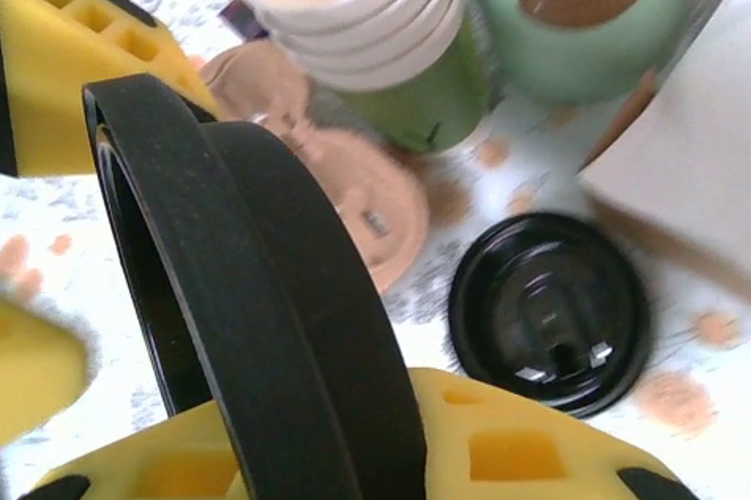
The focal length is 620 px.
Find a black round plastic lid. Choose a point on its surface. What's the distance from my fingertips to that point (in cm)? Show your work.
Where the fingertips would meet: at (350, 401), depth ≈ 9.3 cm
Black round plastic lid: at (549, 308), depth ≈ 27.8 cm
Ahead = object depth - fingertip depth = 27.8 - 9.3 = 18.5 cm
Right of the fingertips ≈ 9.3 cm
Down from the fingertips ≈ 2.8 cm
Straight-line distance = √(ahead² + right² + down²) = √(18.5² + 9.3² + 2.8²) = 20.9 cm
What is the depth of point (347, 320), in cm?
6.1
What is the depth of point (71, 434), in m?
0.390
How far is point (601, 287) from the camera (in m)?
0.257
